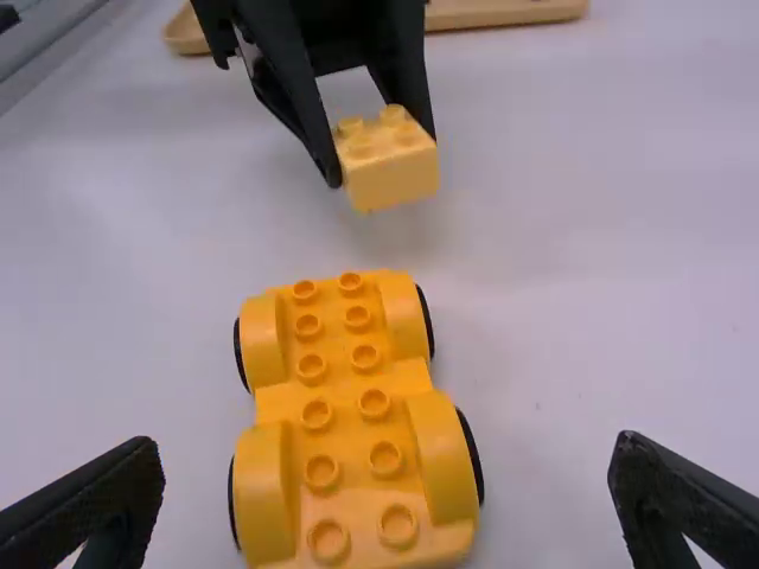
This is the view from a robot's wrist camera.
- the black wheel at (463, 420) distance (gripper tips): 3.9 cm
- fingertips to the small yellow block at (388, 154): right 0.1 cm / up 4.6 cm / forward 8.9 cm
